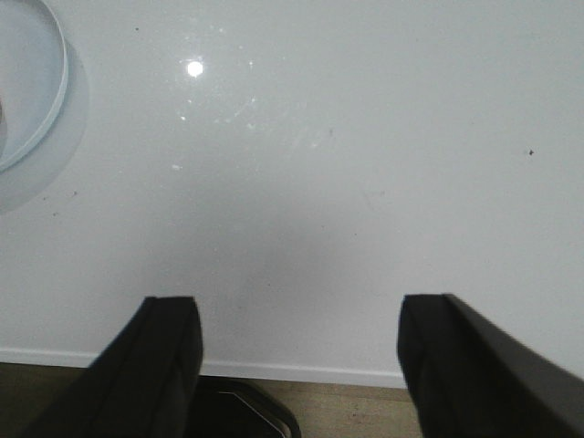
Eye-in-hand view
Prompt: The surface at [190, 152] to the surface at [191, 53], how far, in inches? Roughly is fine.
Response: My estimate is 3 inches.

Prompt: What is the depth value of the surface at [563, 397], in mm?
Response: Roughly 71 millimeters from the viewpoint.

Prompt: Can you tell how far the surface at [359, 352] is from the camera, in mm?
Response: Looks like 309 millimeters.

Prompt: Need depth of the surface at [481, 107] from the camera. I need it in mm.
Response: The depth is 351 millimeters.

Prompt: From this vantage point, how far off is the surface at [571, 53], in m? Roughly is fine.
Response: It's roughly 0.36 meters from the lens.

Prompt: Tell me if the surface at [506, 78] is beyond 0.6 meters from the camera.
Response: no

